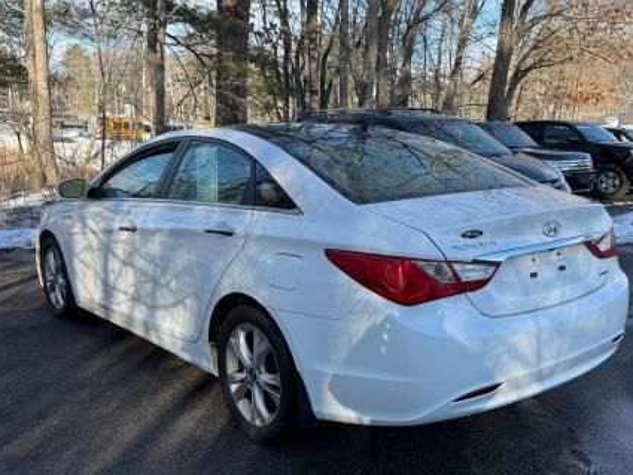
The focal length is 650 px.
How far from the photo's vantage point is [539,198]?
329cm

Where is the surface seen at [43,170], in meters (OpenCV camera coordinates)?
(-5.75, -1.42, 14.24)

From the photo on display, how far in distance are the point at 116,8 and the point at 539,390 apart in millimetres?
13104

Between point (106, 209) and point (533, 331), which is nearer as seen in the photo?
point (533, 331)

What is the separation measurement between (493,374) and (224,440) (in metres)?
1.49

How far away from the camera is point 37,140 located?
14326 mm

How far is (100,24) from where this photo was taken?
13.7 m

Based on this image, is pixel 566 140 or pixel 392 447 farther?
pixel 566 140

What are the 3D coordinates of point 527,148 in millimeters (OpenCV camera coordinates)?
(4083, -1724, 12280)

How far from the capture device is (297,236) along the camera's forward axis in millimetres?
3022

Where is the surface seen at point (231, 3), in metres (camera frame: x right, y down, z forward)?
(-1.94, -5.40, 15.20)

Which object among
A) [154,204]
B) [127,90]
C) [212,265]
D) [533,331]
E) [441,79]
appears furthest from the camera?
[441,79]

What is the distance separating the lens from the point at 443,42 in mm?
30013

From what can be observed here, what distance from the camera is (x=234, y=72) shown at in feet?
50.4

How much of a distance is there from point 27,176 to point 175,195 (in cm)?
1193

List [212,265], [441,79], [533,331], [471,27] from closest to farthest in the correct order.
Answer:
[533,331] < [212,265] < [471,27] < [441,79]

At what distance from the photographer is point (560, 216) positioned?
3087 mm

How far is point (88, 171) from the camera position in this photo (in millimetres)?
14995

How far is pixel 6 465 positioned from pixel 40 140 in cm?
1232

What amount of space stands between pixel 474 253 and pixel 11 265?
637cm

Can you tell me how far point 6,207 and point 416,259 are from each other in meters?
9.67

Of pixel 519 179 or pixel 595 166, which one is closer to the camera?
pixel 519 179

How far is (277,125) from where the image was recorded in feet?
13.6
